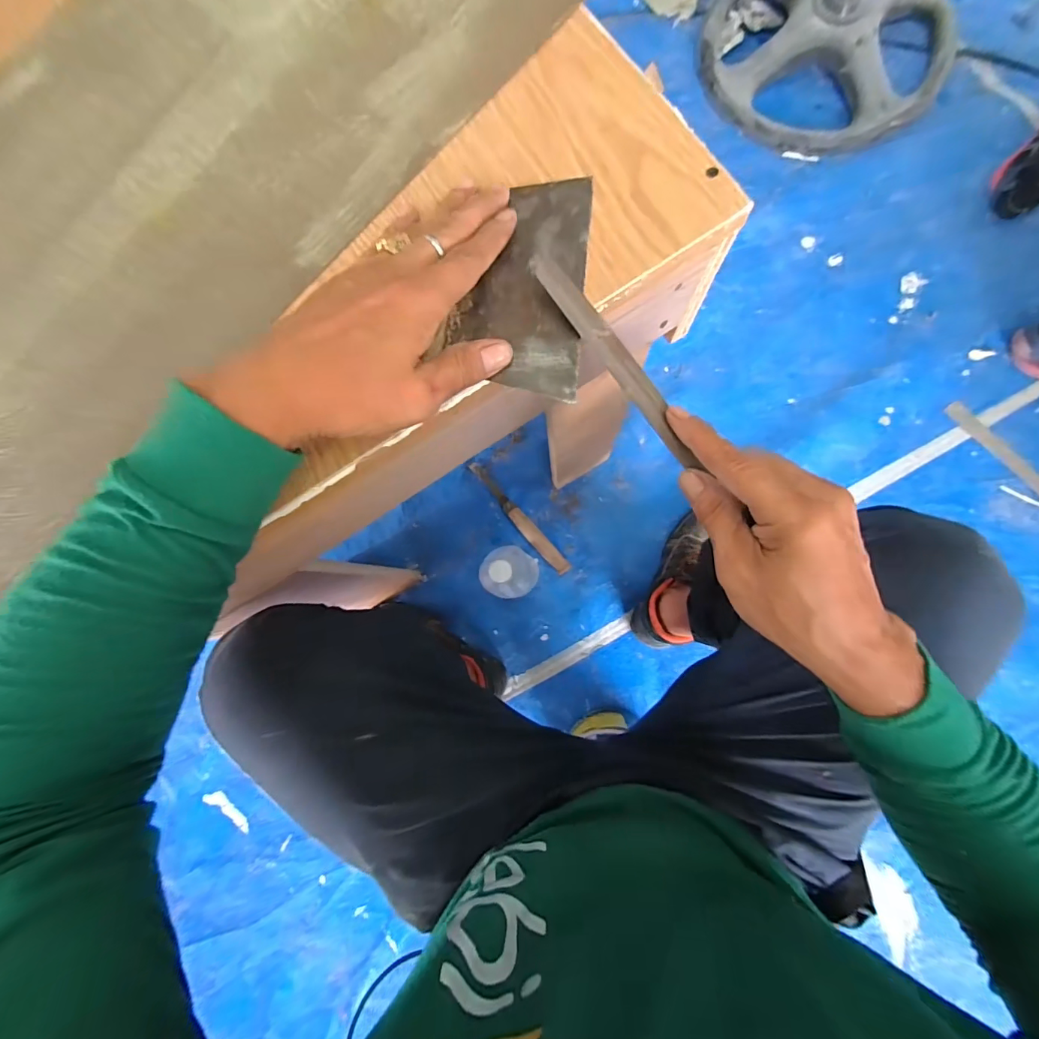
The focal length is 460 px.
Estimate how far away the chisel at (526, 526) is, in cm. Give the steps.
Edges: (470, 464), (566, 572)
Actual span ≈ 27.7 cm
Span in the image = √((566 − 470)² + (572 − 464)²) = 144 px
Depth = focal length × actual span / span in the image = 460 × 27.7 / 144 = 88.5 cm
